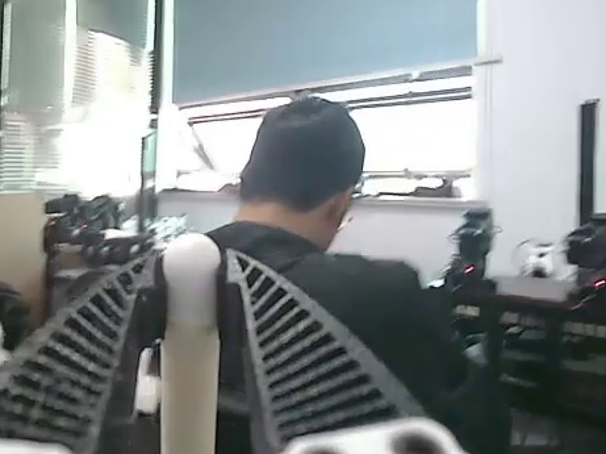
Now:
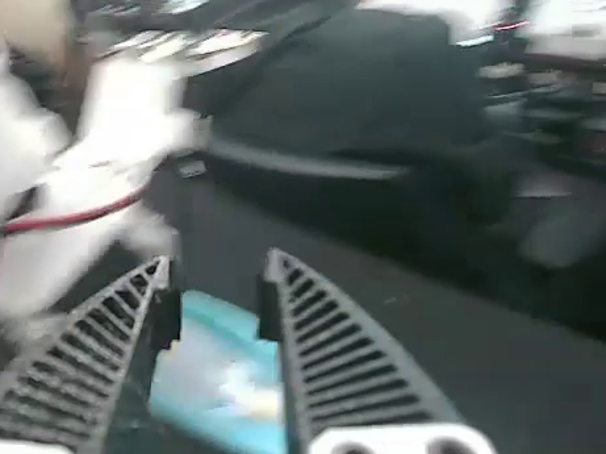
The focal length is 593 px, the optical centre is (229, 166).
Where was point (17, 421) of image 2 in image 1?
on the gripper
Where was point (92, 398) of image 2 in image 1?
on the gripper
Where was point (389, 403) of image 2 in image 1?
on the gripper
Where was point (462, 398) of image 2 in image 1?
out of view
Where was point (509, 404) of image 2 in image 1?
out of view
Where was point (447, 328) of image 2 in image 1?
out of view
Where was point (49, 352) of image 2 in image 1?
on the gripper
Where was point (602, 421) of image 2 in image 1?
out of view
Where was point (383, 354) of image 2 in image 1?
on the gripper
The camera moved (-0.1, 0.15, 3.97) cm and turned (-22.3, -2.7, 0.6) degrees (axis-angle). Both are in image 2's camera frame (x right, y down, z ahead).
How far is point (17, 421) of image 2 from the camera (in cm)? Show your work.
In image 1: it moves with the camera, so can't triangulate
Estimated depth ≈ 8.2 cm
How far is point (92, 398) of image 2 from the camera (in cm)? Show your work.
In image 1: it moves with the camera, so can't triangulate
Estimated depth ≈ 8.8 cm
